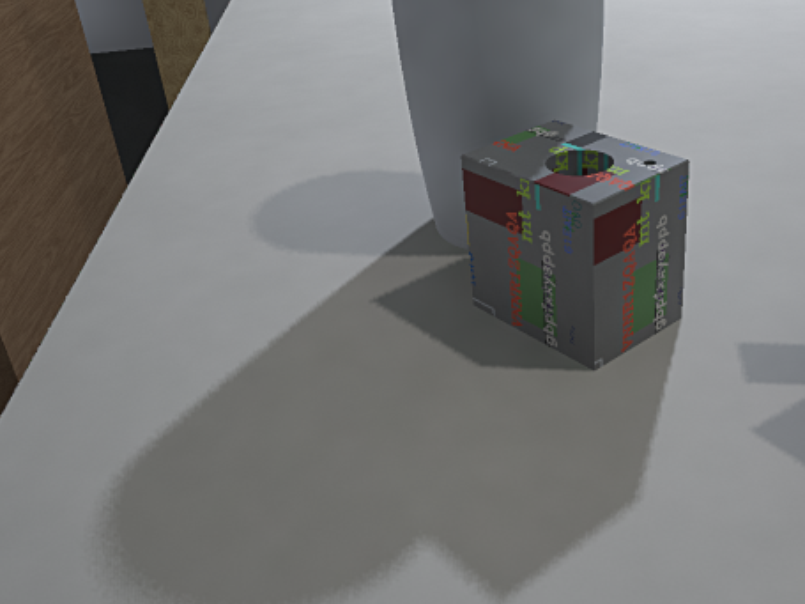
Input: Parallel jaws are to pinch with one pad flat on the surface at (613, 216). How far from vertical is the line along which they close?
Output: about 90°
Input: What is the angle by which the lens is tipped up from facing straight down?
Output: about 60°
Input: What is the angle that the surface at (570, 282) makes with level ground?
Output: about 90°
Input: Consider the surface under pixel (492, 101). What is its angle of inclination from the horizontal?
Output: about 87°
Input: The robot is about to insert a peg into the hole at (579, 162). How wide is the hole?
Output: about 2.3 cm
